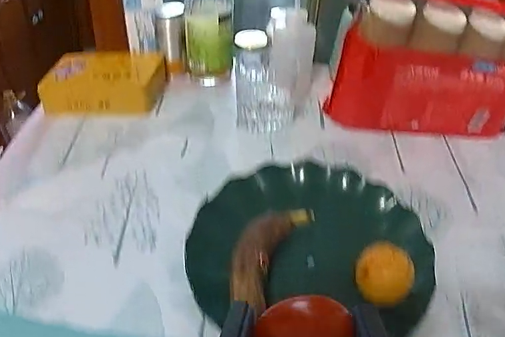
- Which side of the brown banana, left or right in the camera view, faces away from the yellow-orange fruit at x=384, y=273?
= left
- After a left-right mirror of this image, would the part of the dark green plate at x=339, y=247 sit in the left or right half?
= left
